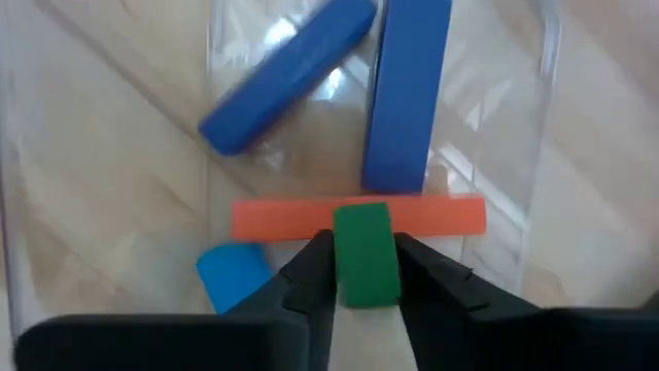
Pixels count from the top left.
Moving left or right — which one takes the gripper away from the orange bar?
Left.
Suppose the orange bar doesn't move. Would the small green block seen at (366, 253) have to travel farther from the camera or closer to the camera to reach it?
Farther.
